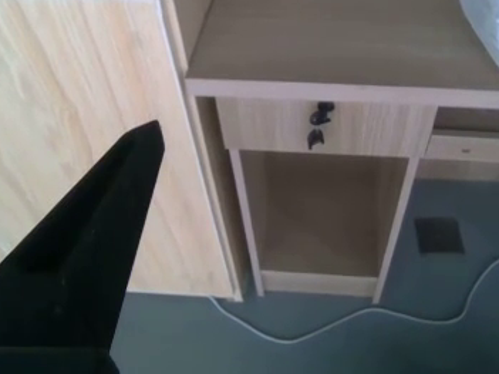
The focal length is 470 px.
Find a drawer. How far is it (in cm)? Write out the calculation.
Pixel: (371, 130)
Edge pixels: (221, 122), (430, 132)
Size in pixels = sqrt((430 - 221)^2 + (132 - 122)^2) = 209 px
Actual size ≈ 28.6 cm
Distance from the camera = focal length * actual size / size in pixels = 470 * 28.6 / 209 = 64.3 cm
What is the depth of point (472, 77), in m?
0.575
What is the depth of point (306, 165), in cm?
117.6
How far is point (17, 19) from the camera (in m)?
0.514
